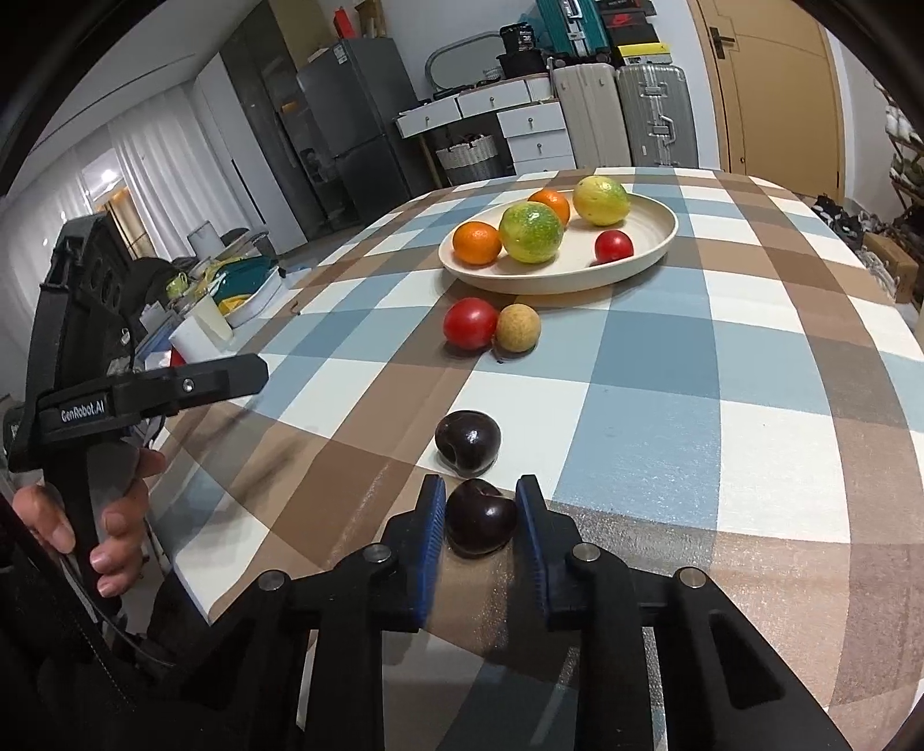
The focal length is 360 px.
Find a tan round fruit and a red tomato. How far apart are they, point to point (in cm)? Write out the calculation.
Tan round fruit: at (518, 332), depth ≈ 18.2 cm
Red tomato: at (469, 324), depth ≈ 19.3 cm
Gap in the image plane ≈ 2.6 cm
Depth gap = 19.3 − 18.2 = 1.1 cm
Total distance = √(gap in the image plane² + depth gap²) = √(2.6² + 1.1²) = 2.8 cm
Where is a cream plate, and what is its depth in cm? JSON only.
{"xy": [649, 222], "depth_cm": 25.5}
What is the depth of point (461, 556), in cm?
12.6
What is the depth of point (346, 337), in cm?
27.7
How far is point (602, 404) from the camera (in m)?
0.16
